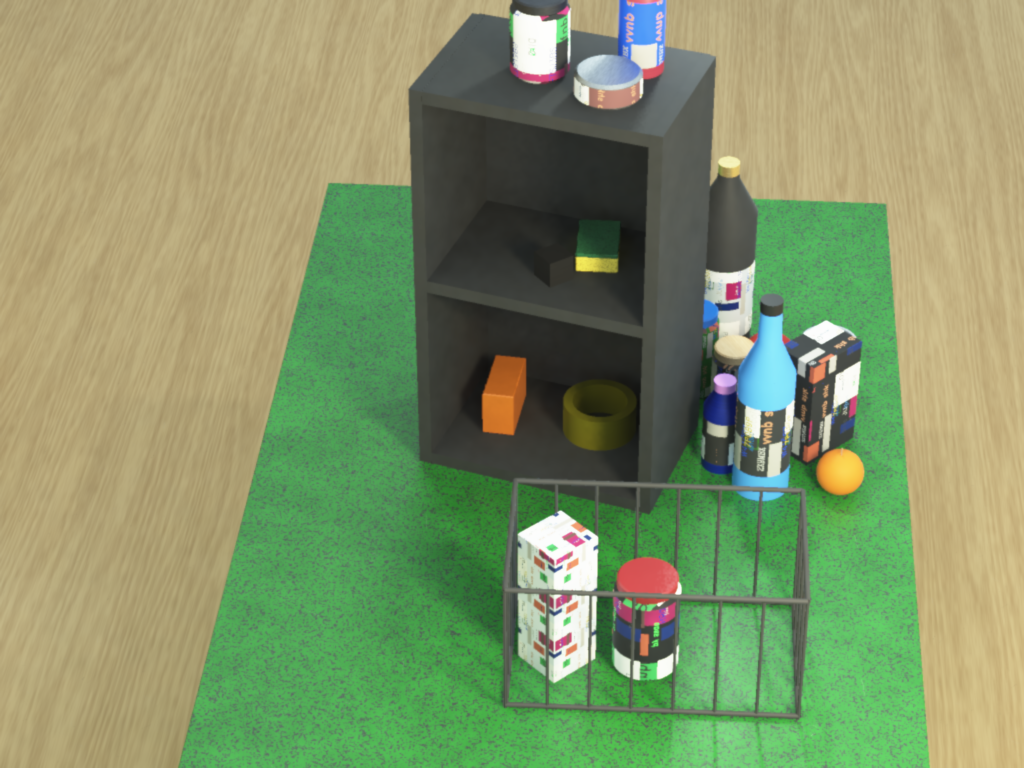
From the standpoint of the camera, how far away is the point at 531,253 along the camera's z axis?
3420mm

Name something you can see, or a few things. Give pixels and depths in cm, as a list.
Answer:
- jar (647, 619): 311.8 cm

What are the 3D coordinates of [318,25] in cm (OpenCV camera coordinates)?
(-44.2, -81.9, 588.4)

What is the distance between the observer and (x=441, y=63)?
10.692 feet

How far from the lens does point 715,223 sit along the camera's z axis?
3.601 m

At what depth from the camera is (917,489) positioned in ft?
14.731

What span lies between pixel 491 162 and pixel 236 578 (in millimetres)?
660

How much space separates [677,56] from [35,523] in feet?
5.497

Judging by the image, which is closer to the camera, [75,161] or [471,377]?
[471,377]

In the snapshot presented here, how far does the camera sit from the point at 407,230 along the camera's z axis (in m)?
4.026

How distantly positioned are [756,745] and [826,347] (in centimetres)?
63.1

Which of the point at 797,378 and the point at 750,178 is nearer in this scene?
the point at 797,378

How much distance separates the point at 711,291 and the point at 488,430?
385 mm

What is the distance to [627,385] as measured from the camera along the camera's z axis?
3.620 metres

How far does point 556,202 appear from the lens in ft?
11.445

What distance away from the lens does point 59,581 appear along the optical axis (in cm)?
429.7

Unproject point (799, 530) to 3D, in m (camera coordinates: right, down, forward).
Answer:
(0.360, 0.183, 3.223)

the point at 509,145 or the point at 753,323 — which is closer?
the point at 509,145
